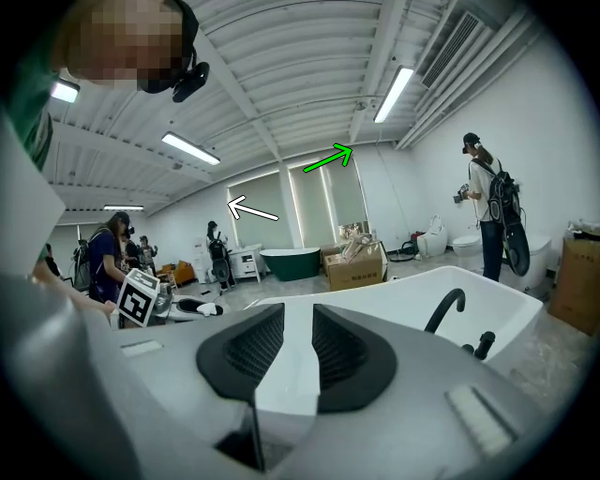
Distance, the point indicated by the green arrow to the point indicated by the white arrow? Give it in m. 3.44
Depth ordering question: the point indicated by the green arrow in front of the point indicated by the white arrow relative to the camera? Yes
